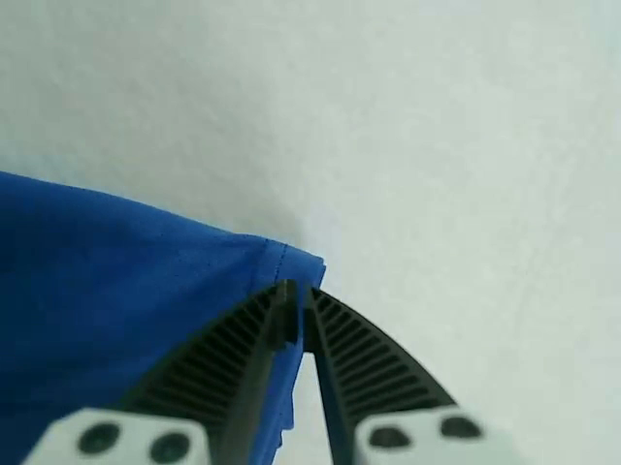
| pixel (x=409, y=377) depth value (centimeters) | 9 |
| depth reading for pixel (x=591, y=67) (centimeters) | 15 |
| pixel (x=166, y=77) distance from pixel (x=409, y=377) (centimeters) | 12 |
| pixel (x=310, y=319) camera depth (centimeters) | 12 |
